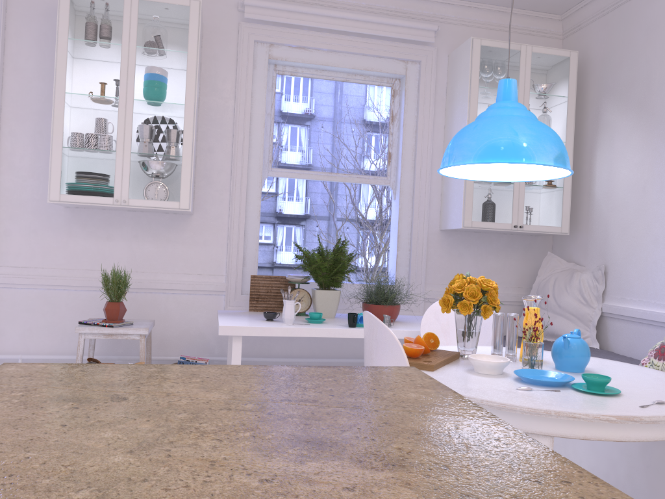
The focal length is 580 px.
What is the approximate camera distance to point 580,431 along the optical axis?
1.59 m

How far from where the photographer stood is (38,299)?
374 cm

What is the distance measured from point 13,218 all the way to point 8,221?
0.10 feet

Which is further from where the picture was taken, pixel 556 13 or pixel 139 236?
pixel 556 13

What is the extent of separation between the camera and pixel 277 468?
51 centimetres

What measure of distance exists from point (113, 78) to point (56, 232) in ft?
3.55

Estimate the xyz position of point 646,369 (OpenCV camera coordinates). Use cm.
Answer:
(125, 48, 229)

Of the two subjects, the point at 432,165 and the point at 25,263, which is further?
the point at 432,165

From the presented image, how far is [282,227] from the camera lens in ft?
24.3

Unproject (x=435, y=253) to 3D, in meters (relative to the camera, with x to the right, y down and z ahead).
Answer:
(0.77, 0.03, 4.30)

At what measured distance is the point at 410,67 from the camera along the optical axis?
14.1 feet

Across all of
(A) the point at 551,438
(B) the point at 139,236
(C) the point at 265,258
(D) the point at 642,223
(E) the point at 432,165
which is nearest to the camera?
(A) the point at 551,438

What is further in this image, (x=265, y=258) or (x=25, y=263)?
(x=265, y=258)

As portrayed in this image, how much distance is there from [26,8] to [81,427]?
156 inches

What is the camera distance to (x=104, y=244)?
3.82m

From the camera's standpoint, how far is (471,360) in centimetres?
205

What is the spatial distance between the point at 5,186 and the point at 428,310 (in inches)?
110

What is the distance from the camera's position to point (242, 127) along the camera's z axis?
4.00m

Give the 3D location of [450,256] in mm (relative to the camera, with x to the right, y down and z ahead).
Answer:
(886, 51, 4328)

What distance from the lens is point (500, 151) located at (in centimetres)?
226

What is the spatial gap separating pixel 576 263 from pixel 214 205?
2632 mm

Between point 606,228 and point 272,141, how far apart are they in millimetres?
2395

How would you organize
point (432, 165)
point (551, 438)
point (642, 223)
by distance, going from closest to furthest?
point (551, 438)
point (642, 223)
point (432, 165)
